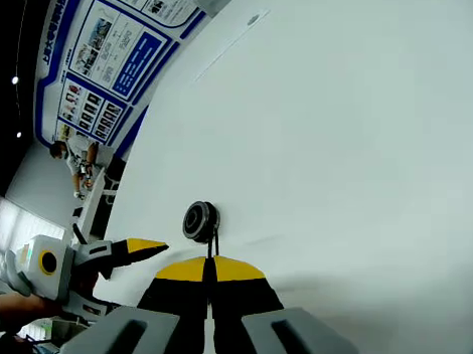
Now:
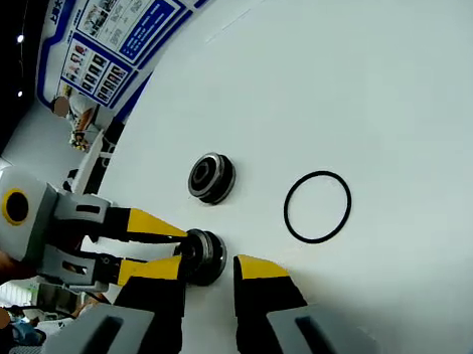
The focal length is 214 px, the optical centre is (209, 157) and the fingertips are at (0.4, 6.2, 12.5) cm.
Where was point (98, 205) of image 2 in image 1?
[104, 245]
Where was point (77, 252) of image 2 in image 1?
[93, 299]
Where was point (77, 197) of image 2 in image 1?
[88, 246]
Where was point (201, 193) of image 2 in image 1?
[193, 236]
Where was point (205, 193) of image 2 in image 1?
[196, 236]
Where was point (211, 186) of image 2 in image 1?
[200, 229]
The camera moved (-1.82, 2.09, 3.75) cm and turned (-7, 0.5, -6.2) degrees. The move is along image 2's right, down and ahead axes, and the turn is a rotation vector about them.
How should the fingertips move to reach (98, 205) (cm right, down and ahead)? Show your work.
In image 1: (104, 245)
Lens distortion: too large to triangulate
Estimated depth ≈ 15.9 cm
Right of the camera ≈ -9.3 cm
Down from the camera ≈ 4.1 cm
Offset = (right, down, depth) − fingertips = (-9.3, 4.1, 15.9) − (0.4, 6.2, 12.5) = (-9.7, -2.1, 3.4) cm
Between the fingers? no
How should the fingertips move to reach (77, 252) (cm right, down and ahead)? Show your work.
In image 1: (93, 299)
Lens distortion: too large to triangulate
Estimated depth ≈ 13.6 cm
Right of the camera ≈ -10.6 cm
Down from the camera ≈ 7.7 cm
Offset = (right, down, depth) − fingertips = (-10.6, 7.7, 13.6) − (0.4, 6.2, 12.5) = (-11.0, 1.5, 1.1) cm
Between the fingers? no
